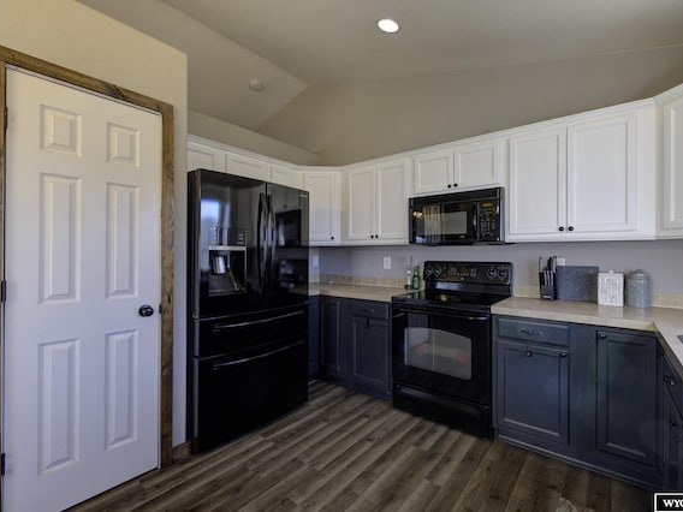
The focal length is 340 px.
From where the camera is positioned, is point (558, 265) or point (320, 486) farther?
point (558, 265)

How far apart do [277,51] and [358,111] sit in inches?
43.6

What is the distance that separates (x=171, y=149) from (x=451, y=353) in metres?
2.36

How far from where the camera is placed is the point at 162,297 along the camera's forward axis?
2.12m

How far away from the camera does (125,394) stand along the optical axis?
198 cm

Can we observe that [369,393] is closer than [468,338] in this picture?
No

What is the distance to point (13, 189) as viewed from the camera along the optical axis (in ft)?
5.32

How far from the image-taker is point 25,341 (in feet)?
5.47

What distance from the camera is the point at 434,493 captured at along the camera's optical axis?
6.09 ft

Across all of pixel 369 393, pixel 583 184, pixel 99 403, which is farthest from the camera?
pixel 369 393

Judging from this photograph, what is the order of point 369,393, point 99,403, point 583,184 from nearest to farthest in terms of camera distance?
point 99,403 < point 583,184 < point 369,393

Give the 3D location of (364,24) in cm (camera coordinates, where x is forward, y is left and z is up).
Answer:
(245, -17, 166)

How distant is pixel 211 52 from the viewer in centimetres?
308

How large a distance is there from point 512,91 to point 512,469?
112 inches

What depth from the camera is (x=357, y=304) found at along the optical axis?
313cm

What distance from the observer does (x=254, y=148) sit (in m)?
3.98

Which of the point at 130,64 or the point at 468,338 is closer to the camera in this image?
the point at 130,64

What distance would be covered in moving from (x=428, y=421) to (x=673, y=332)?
5.55 ft

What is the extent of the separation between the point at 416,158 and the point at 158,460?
9.62 ft

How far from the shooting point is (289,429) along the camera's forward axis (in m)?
2.55

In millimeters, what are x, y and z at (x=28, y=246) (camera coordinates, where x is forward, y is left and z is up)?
(1663, 1465, 42)

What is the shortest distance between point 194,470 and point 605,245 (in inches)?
124

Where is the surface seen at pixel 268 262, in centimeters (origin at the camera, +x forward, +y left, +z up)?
(257, 54, -5)
